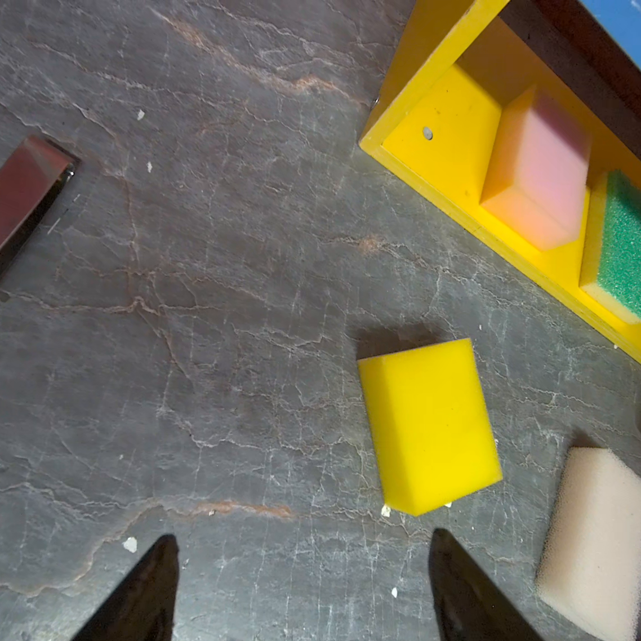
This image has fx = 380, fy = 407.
depth from camera for the white sponge at (591, 571) Maybe 10.2 inches.
In the gripper's camera frame: up or down to point at the white sponge at (591, 571)? Down, in the camera frame.
Does the green sponge at (618, 277) lie on the left-hand or right-hand side of the gripper? Right, that's it.
Distance the end effector must still advance to draw even with the green sponge at (618, 277)? 9.4 inches forward.
Report fingertip-to-small yellow sponge at (437, 461) range. About 5.8 inches from the small yellow sponge at (437, 461).
